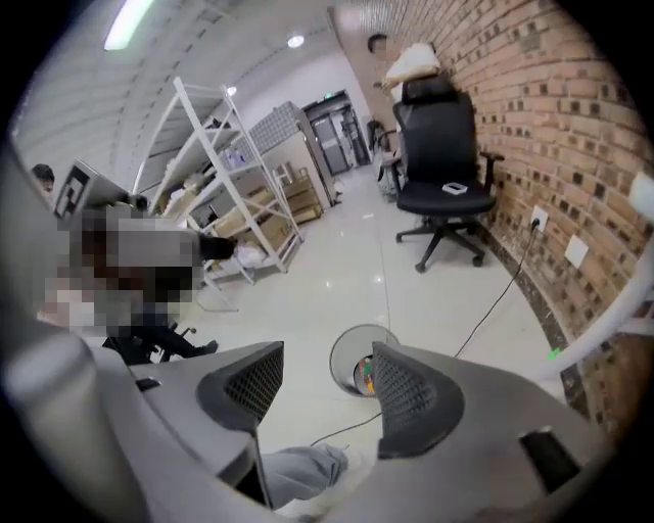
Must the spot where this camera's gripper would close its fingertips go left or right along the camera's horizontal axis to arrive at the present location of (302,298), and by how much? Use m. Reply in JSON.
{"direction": "left", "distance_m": 0.185}

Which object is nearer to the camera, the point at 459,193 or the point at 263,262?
the point at 459,193

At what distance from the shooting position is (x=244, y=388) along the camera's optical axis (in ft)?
0.209

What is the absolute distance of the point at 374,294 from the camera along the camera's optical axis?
945 mm

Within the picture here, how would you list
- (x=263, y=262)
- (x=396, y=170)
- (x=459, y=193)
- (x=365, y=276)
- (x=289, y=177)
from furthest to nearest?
(x=289, y=177) > (x=263, y=262) > (x=365, y=276) > (x=396, y=170) > (x=459, y=193)

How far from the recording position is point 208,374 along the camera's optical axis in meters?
0.052

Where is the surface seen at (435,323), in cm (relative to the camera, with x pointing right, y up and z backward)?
(54.6, -30.2, -66.4)

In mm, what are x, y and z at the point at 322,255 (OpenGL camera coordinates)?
(-59, 78, -1503)

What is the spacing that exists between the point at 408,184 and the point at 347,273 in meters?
0.780

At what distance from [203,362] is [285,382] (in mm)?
869

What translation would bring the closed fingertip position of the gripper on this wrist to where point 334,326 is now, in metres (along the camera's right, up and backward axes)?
(0.044, -0.316, -0.767)

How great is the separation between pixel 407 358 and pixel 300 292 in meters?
1.172

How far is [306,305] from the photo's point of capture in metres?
1.075

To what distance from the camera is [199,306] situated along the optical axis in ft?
5.377

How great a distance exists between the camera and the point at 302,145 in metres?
1.948

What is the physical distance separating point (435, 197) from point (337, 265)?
87.0cm

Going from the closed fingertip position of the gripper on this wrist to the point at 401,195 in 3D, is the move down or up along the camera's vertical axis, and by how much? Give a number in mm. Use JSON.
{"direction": "up", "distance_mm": 454}

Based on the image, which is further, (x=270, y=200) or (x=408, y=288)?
(x=270, y=200)

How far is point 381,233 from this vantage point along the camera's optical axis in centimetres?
143.5

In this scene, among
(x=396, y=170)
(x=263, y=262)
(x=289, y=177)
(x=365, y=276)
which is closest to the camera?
(x=396, y=170)

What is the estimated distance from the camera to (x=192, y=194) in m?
1.104

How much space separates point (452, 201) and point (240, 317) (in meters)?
1.708

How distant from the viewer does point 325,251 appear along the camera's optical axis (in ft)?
5.041

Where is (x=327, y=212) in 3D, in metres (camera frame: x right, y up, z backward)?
(-0.015, 0.818, -2.406)

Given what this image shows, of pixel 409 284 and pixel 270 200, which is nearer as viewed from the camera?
pixel 409 284

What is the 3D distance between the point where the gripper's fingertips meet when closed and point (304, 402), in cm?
78.2

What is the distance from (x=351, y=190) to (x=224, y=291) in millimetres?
2919
